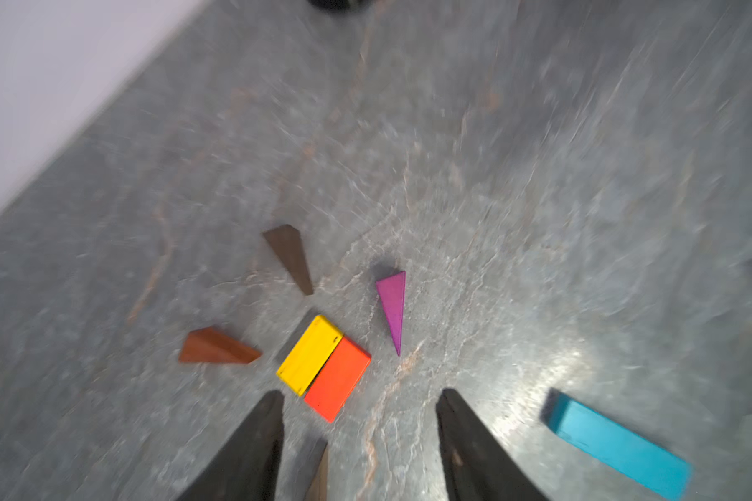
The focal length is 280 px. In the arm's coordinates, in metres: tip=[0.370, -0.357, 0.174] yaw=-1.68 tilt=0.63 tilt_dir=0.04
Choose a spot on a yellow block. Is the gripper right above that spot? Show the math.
Yellow block: at (313, 348)
Where the gripper would land: (374, 336)
Gap right in the picture ≈ -0.051 m
Gap up in the picture ≈ -0.010 m
Picture right, in the arm's axes = (cos(yaw), sin(yaw)) = (cos(-1.68), sin(-1.68)) = (-0.109, -0.994)
Picture up, in the arm's axes = (-sin(yaw), cos(yaw)) = (0.994, -0.109)
Move = gap right × picture right + gap up × picture up = -0.051 × (-0.109, -0.994) + (-0.010) × (0.994, -0.109) = (-0.004, 0.052) m
Goal = tip + move = (0.370, -0.357) + (-0.004, 0.052) = (0.366, -0.305) m
Distance to move = √((-0.004)² + 0.052²) = 0.052 m
Lined up (within 0.02 m)? 0.052 ≥ 0.02, so no
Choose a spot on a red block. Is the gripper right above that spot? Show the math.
Red block: at (333, 385)
Where the gripper would land: (374, 336)
Gap right in the picture ≈ -0.034 m
Gap up in the picture ≈ -0.037 m
Picture right, in the arm's axes = (cos(yaw), sin(yaw)) = (cos(-1.68), sin(-1.68)) = (-0.109, -0.994)
Picture up, in the arm's axes = (-sin(yaw), cos(yaw)) = (0.994, -0.109)
Move = gap right × picture right + gap up × picture up = -0.034 × (-0.109, -0.994) + (-0.037) × (0.994, -0.109) = (-0.033, 0.038) m
Goal = tip + move = (0.370, -0.357) + (-0.033, 0.038) = (0.337, -0.319) m
Distance to move = √((-0.033)² + 0.038²) = 0.050 m
Lined up (within 0.02 m)? 0.050 ≥ 0.02, so no
